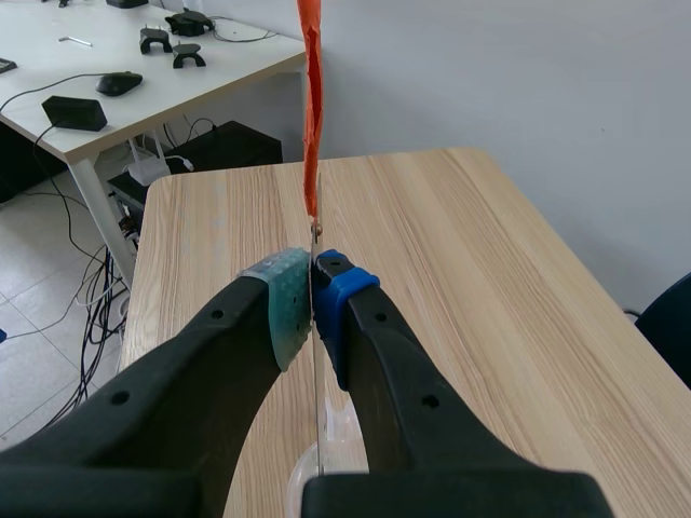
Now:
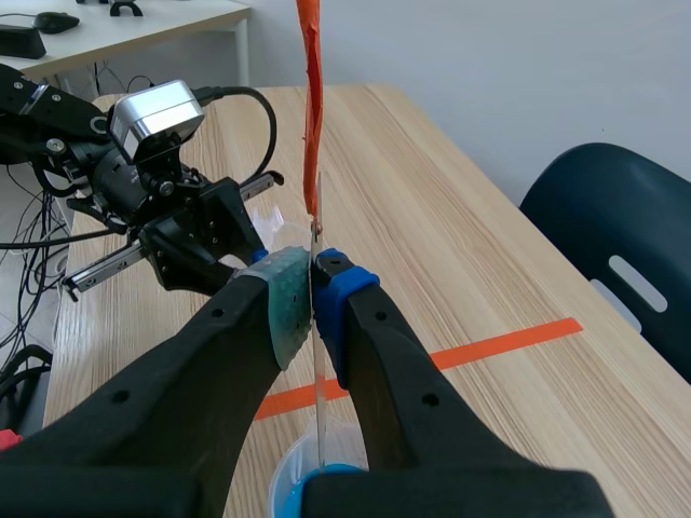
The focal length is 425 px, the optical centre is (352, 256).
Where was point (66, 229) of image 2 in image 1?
[124, 281]
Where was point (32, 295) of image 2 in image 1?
[96, 344]
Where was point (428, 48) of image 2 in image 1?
[518, 96]
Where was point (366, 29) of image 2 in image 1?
[445, 73]
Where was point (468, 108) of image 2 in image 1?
[564, 165]
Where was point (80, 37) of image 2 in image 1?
[141, 98]
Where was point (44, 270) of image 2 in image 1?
[108, 314]
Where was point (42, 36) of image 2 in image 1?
[104, 104]
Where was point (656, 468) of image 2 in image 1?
out of view
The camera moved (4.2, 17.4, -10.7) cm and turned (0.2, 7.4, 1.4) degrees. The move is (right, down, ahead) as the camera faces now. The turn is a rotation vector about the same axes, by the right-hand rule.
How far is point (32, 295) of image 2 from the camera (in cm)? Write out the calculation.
Same point in image 1: (96, 344)
Lens distortion: small
Corrected for the turn = (96, 344) rotated by (-0.2, -7.4, -1.4) degrees = (17, 361)
Disparity in y = 361 - 295 = 66 px
Pixels from centre = 361 - 256 = 105 px
Depth = (focal length * move down - pixels from centre * move ahead) / disparity = (425 * 17.4 - 105 * (-10.7)) / 66 = (7395 - (-1123.5)) / 66 = 8518.5 / 66 = 129.1 cm
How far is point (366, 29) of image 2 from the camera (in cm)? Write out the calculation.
Same point in image 1: (445, 73)
Lens distortion: small
Corrected for the turn = (445, 73) rotated by (-0.2, -7.4, -1.4) degrees = (384, 77)
Disparity in y = 77 - 29 = 48 px
Pixels from centre = 77 - 256 = -179 px
Depth = (focal length * move down - pixels from centre * move ahead) / disparity = (425 * 17.4 - (-179) * (-10.7)) / 48 = (7395 - 1915.3) / 48 = 5479.7 / 48 = 114.2 cm
